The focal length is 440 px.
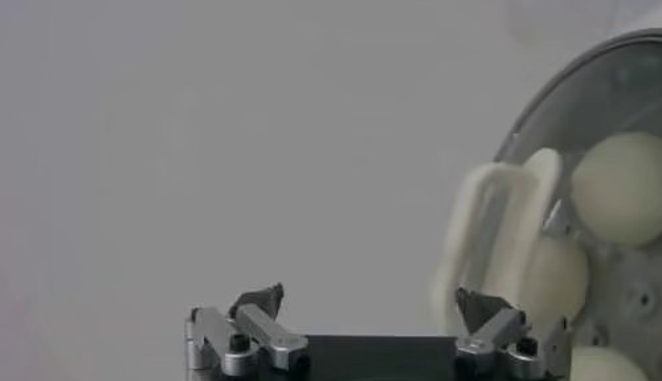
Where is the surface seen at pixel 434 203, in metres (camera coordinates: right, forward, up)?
(0.147, 0.609, -0.018)

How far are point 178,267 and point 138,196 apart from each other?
110 mm

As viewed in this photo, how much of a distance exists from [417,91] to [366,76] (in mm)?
76

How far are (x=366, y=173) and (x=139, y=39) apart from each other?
354mm

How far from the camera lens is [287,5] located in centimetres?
59.7

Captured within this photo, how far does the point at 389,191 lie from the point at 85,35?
458mm

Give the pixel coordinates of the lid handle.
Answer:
(491, 241)

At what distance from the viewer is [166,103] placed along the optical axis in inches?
23.50

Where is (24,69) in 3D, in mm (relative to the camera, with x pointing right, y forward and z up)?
(-402, 589, 159)

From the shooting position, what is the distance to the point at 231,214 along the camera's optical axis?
60.4cm

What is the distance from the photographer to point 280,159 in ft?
1.980

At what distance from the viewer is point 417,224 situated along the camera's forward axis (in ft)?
1.998

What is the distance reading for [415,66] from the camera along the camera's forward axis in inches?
23.79

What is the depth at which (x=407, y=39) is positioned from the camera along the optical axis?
0.603m

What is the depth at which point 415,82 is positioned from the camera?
60.5 cm
